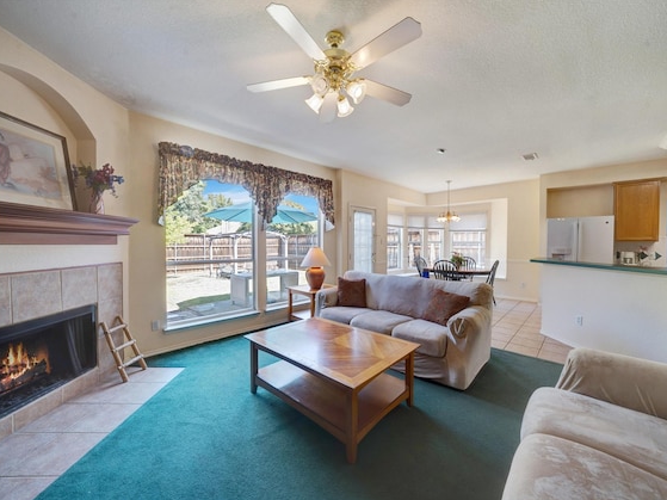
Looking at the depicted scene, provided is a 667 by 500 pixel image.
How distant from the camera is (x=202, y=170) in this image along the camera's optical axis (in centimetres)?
322

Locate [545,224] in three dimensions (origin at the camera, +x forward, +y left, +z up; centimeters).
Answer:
(523, -410, 49)

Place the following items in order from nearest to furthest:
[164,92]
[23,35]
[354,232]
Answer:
[23,35] < [164,92] < [354,232]

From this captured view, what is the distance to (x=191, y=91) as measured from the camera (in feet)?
7.89

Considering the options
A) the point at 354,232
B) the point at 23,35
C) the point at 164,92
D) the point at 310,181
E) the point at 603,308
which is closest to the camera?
the point at 23,35

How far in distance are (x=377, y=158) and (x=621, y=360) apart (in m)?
3.60

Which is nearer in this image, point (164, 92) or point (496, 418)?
point (496, 418)

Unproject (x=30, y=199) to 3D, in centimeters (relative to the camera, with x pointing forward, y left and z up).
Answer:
(197, 221, 37)

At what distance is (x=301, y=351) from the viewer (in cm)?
202

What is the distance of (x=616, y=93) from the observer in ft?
7.75

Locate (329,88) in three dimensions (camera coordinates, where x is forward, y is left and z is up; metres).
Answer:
(1.81, 0.02, 1.08)

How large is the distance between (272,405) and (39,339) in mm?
1861

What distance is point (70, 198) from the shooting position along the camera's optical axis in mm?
2287

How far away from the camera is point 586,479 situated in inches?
37.2

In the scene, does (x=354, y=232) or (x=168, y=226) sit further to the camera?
(x=354, y=232)

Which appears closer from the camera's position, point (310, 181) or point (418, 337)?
point (418, 337)

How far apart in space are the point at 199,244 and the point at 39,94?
185cm

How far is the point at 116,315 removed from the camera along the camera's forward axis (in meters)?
2.66

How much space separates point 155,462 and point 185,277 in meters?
2.15

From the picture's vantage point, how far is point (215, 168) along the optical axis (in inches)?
131

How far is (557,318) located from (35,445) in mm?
5142

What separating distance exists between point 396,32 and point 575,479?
197 centimetres

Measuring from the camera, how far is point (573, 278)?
337 centimetres
